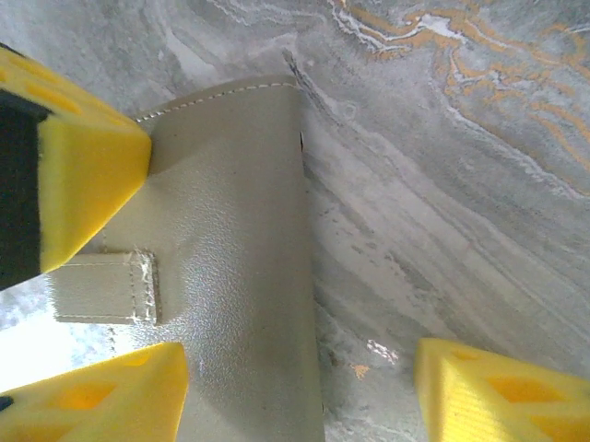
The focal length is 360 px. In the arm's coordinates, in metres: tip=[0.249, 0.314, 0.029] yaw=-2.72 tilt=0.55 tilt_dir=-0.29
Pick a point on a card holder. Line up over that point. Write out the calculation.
Card holder: at (230, 211)
Going straight down, the gripper lands at: (304, 353)
Offset right in the picture ~ -0.018 m
Offset up in the picture ~ 0.038 m
Picture right, in the arm's axes = (cos(yaw), sin(yaw)) = (cos(-2.72), sin(-2.72)) = (-0.912, -0.409)
Picture up, in the arm's axes = (-sin(yaw), cos(yaw)) = (0.409, -0.912)
Move = offset right * picture right + offset up * picture up = -0.018 * (-0.912, -0.409) + 0.038 * (0.409, -0.912) = (0.032, -0.027) m
New position = tip + move = (0.249, 0.314) + (0.032, -0.027) = (0.281, 0.287) m
Distance to move = sqrt(0.032**2 + (-0.027)**2) = 0.042 m
Lined up already (within 0.02 m)? 0.042 >= 0.02, so no
